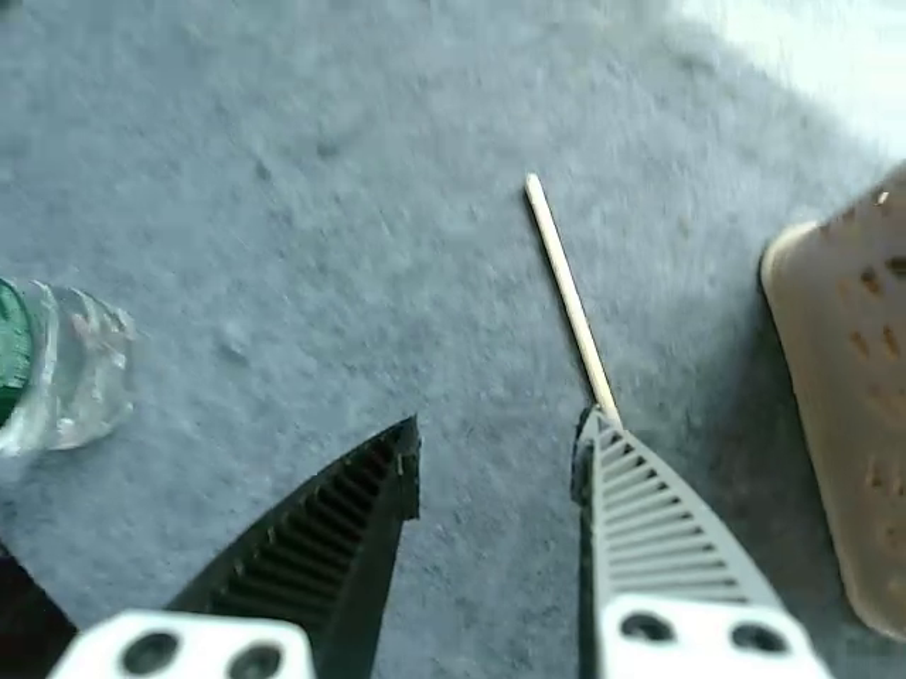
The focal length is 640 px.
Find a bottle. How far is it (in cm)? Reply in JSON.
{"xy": [67, 343], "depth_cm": 20.8}
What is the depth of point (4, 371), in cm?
18.2
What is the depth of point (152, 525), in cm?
24.5
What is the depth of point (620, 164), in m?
0.237
